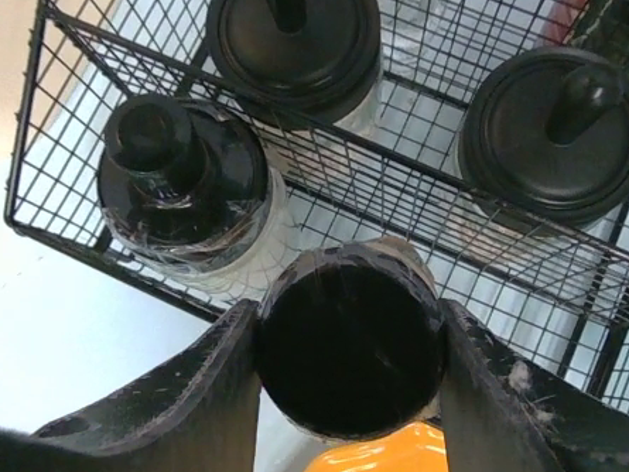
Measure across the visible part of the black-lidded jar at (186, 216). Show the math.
Physical span ~ 5.9 cm
Edges: (160, 270), (237, 116)
Apparent span = sqrt((237 - 160)**2 + (270 - 116)**2) = 172 px
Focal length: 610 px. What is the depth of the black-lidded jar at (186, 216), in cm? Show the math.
Depth = focal length * physical span / apparent span = 610 * 5.9 / 172 = 20.9 cm
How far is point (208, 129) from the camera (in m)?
0.200
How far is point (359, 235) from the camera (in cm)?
33.6
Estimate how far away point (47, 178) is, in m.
0.359
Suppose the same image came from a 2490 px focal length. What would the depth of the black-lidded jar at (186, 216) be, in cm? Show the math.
Depth = focal length * physical span / apparent span = 2490 * 5.9 / 172 = 85.4 cm
